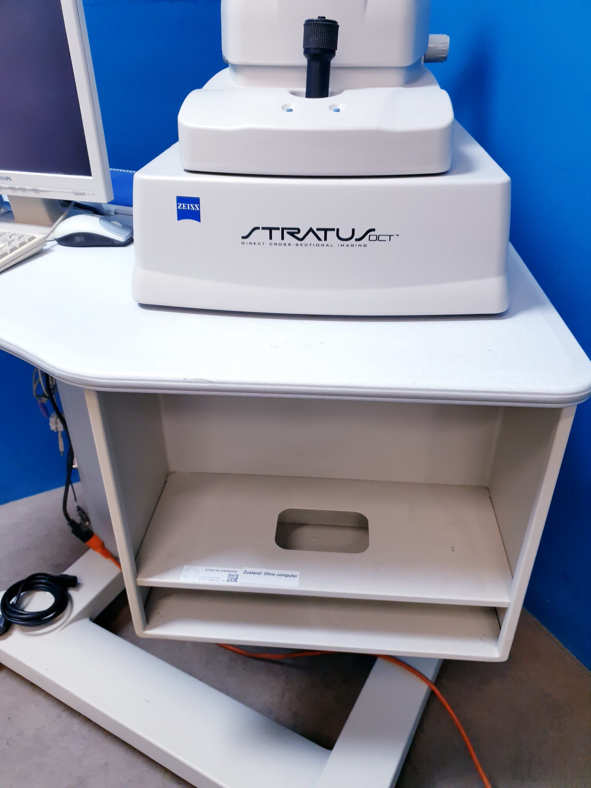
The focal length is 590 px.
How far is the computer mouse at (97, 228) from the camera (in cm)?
96.6
